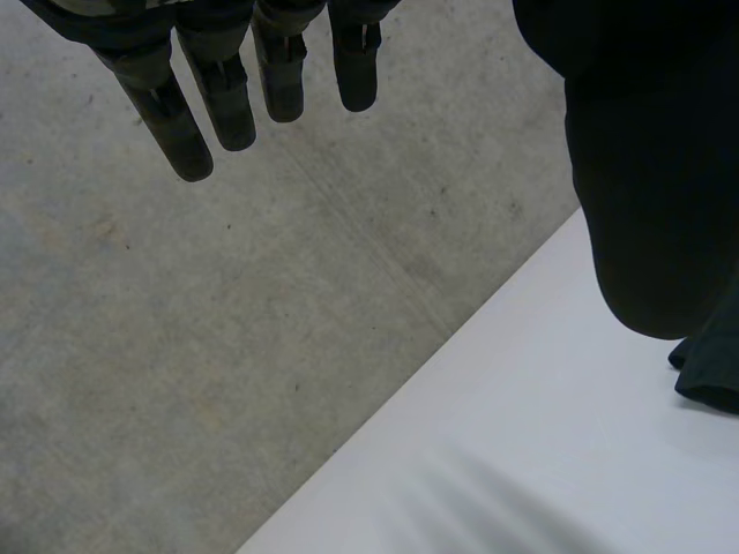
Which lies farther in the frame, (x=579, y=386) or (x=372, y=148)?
(x=372, y=148)

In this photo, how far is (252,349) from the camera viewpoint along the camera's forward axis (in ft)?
1.911

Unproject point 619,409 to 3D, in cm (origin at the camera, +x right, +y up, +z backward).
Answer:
(20.5, -10.6, -37.1)

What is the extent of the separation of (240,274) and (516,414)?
1.210 feet

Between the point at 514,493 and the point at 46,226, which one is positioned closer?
the point at 514,493

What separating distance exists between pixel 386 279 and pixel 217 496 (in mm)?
352

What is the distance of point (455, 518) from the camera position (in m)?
0.395

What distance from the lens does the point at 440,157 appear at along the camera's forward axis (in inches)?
26.28

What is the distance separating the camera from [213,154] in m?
0.584

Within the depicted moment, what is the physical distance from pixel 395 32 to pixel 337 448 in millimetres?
594

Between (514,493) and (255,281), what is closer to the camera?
(514,493)

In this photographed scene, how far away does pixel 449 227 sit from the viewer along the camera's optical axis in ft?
2.181

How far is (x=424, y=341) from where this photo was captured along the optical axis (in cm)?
64.3

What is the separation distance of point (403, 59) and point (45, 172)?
49.2cm

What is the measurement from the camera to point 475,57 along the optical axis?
27.25 inches

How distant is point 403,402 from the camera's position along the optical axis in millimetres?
589

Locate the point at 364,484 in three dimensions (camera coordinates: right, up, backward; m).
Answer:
(-0.007, -0.229, -0.507)

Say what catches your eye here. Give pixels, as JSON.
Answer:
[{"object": "shorts", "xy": [710, 375]}]
